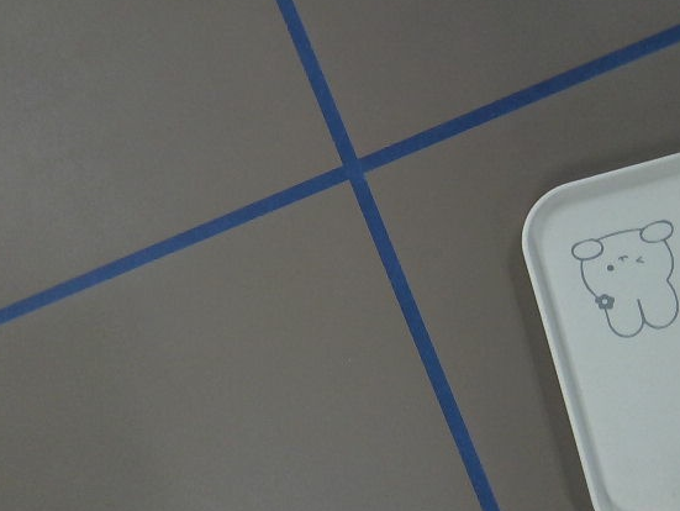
Query: Depth of pixel <131, 475> from the viewer?
[1] 1.029 m
[2] 0.383 m
[3] 0.628 m
[4] 1.686 m
Result: [2] 0.383 m
Query: how far away is pixel <148, 284> from the camera in this shot
[1] 0.253 m
[2] 0.579 m
[3] 0.383 m
Result: [3] 0.383 m
Query: how far away is pixel <452, 216> from the camera in this shot
[1] 1.891 m
[2] 0.619 m
[3] 1.082 m
[4] 0.354 m
Result: [4] 0.354 m
Query: what is distance of pixel <476, 269> to the camera
[1] 0.576 m
[2] 0.215 m
[3] 0.943 m
[4] 0.351 m
Result: [4] 0.351 m
Query: Range to pixel <95, 327>?
[1] 0.388 m
[2] 0.222 m
Result: [1] 0.388 m
Query: What distance is pixel <583, 385> from the camera at?
[1] 0.340 m
[2] 0.106 m
[3] 0.157 m
[4] 0.231 m
Result: [1] 0.340 m
